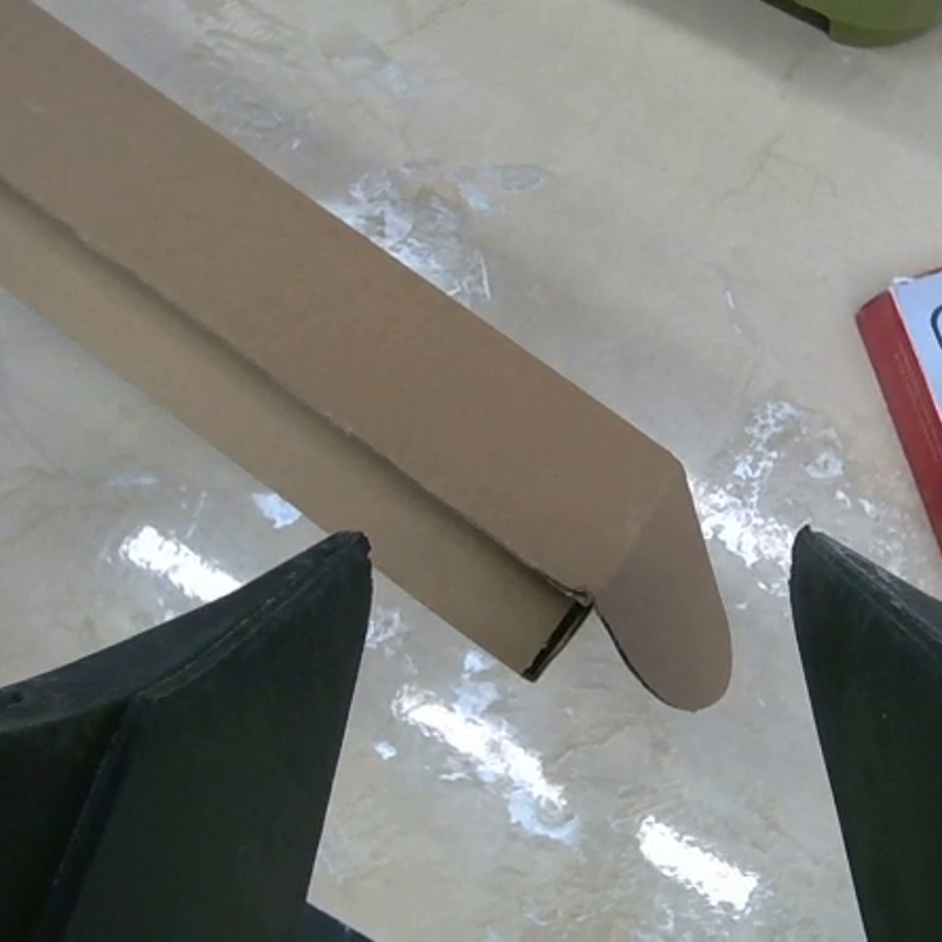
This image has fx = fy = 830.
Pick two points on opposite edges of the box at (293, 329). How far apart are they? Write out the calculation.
Real size ≈ 6.1 cm
Endpoints: (213, 443), (360, 236)
Size in the image = √((360 - 213)² + (443 - 236)²) = 254 px
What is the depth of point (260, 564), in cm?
37.1
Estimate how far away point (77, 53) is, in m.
0.204
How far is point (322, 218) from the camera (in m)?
0.197
